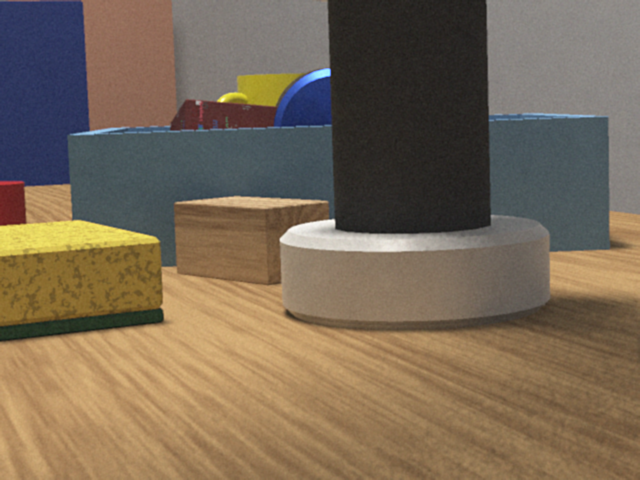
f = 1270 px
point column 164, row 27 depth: 4.007 meters
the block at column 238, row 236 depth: 0.636 meters
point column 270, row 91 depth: 1.078 meters
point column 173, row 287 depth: 0.628 meters
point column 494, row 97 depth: 3.917 meters
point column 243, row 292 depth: 0.603 meters
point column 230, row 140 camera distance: 0.703 meters
